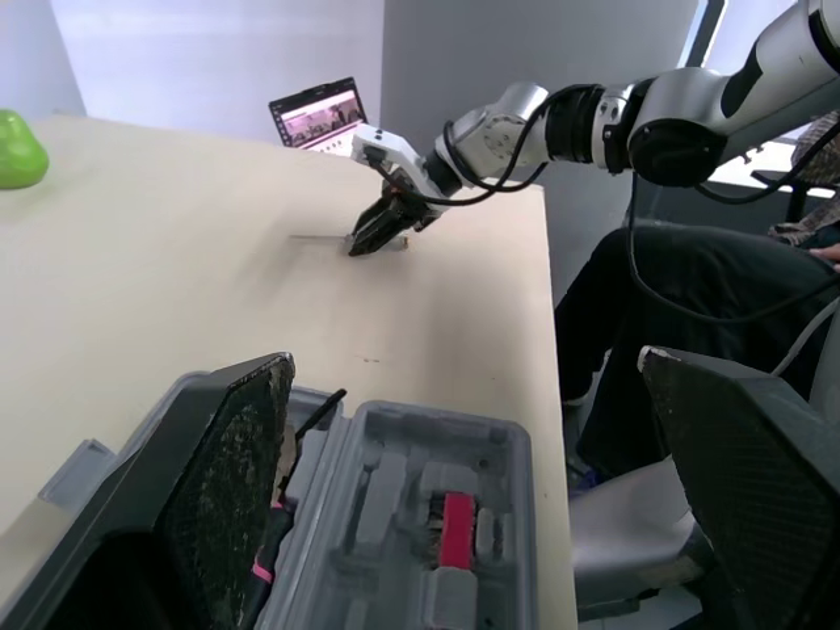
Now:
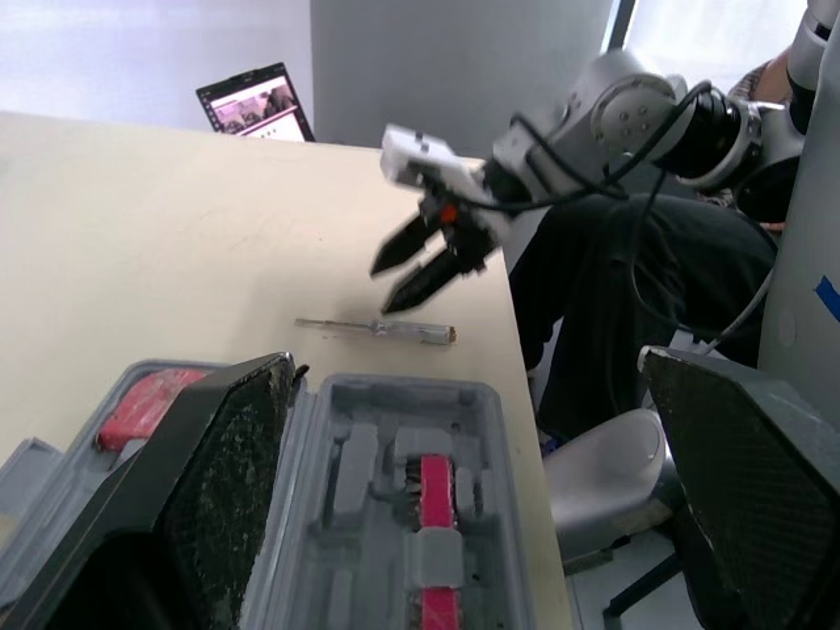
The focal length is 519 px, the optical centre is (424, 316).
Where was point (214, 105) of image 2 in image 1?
[284, 118]
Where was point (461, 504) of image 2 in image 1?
[480, 546]
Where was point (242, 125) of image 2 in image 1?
[308, 137]
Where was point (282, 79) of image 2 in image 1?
[351, 93]
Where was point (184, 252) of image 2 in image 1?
[241, 265]
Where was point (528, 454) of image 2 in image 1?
[554, 499]
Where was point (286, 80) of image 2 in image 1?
[355, 94]
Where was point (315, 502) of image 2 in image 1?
[340, 527]
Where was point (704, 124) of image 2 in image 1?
moved
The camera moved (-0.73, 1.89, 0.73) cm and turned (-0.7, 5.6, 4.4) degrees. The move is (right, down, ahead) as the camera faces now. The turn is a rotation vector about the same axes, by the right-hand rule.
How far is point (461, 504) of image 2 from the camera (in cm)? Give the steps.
Match in image 1: (480, 546)
Lens distortion: small
With the camera's turn undone = (480, 546) rotated by (0.7, -5.6, -4.4) degrees = (446, 534)
Disparity in y = 534 − 504 = 30 px
Pixels from centre = 534 − 316 = 218 px
Depth = (focal length × move down − pixels from centre × move ahead) ÷ disparity = (519 × 1.89 − 218 × 0.73) ÷ 30 = (980.91 − 159.14) ÷ 30 = 821.77 ÷ 30 = 27.4 cm
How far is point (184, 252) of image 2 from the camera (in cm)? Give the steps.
Match in image 1: (241, 265)
Lens distortion: small
With the camera's turn undone = (241, 265) rotated by (0.7, -5.6, -4.4) degrees = (178, 273)
Disparity in y = 273 − 252 = 21 px
Pixels from centre = 273 − 316 = -43 px
Depth = (focal length × move down − pixels from centre × move ahead) ÷ disparity = (519 × 1.89 − (-43) × 0.73) ÷ 21 = (980.91 − (-31.39)) ÷ 21 = 1012.3 ÷ 21 = 48.2 cm
